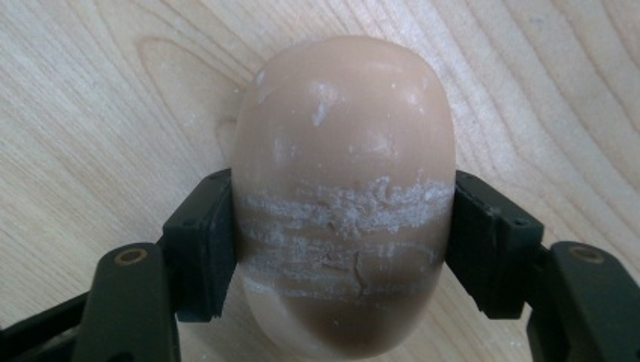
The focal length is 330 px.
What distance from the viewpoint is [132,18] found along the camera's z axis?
0.290ft

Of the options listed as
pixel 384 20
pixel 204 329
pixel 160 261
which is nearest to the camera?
pixel 160 261

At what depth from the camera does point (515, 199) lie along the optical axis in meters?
0.103

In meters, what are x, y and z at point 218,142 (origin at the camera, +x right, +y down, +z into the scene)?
(-0.030, -0.012, 0.098)

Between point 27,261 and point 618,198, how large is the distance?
0.195 m

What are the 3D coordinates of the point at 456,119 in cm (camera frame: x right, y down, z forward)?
(4.1, -1.8, 9.6)

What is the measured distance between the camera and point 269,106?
0.238 feet

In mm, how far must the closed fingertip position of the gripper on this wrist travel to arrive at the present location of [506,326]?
74

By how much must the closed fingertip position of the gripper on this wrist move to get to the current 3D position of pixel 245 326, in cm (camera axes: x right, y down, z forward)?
(-3.5, 4.4, 0.5)

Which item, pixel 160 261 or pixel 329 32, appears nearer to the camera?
pixel 160 261

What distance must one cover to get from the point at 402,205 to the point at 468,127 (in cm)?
4.0

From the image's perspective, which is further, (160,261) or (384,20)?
(384,20)

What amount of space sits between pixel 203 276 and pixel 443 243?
0.058 metres

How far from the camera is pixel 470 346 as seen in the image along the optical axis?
0.120 m

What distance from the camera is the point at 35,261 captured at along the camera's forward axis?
0.110m

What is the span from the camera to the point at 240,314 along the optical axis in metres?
0.116

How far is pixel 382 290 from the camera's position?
8.0cm

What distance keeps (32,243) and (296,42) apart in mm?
108

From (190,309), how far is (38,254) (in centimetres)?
7.6

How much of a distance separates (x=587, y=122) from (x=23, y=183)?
174mm

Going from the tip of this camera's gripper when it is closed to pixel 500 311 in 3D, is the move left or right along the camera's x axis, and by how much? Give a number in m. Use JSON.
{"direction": "right", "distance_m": 0.033}

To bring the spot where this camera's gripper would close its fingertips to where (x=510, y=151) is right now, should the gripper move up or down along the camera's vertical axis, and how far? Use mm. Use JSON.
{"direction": "up", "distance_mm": 17}

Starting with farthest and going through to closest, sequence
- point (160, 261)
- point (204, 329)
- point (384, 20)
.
point (204, 329)
point (384, 20)
point (160, 261)

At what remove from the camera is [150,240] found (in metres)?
0.108

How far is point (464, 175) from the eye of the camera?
99 mm

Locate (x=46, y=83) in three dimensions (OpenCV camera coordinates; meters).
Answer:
(-0.078, -0.028, 0.093)
